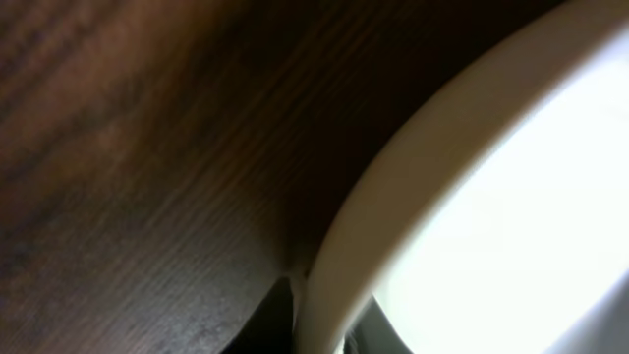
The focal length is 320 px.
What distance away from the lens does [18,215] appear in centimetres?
7.5

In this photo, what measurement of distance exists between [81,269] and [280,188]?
0.06 metres

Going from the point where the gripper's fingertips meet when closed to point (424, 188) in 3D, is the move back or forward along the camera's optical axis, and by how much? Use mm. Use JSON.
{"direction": "back", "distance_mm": 32}

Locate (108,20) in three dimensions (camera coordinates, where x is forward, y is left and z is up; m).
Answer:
(0.063, 0.041, 0.031)

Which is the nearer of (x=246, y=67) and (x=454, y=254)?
(x=246, y=67)

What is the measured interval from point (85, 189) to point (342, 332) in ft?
0.22

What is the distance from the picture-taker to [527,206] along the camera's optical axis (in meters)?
0.10

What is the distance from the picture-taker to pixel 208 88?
7.3 cm

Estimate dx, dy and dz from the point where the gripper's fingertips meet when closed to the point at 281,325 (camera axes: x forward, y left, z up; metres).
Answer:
(-0.029, 0.006, 0.004)

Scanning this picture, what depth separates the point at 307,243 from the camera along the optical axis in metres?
0.10

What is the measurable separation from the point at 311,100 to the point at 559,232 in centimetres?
10.4

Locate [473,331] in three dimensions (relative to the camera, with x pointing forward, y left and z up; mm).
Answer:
(127, -65, -63)

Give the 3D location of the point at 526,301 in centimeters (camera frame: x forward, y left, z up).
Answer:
(12.8, -8.7, -5.1)

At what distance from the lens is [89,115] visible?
0.07 m

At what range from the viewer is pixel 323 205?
0.09 m

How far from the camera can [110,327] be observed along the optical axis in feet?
0.31

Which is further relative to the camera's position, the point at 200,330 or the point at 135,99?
the point at 200,330

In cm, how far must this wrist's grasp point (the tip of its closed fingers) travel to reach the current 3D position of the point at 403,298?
3.4

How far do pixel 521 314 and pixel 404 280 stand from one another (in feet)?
0.22

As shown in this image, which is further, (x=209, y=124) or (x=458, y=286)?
(x=458, y=286)

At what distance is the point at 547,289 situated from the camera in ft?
0.42

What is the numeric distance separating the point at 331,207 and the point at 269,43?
0.155ft

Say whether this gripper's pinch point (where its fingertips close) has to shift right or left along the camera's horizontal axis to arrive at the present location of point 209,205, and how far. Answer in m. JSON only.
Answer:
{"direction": "left", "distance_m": 0.027}

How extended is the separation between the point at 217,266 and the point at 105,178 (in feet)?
0.13

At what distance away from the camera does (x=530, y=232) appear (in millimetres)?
110
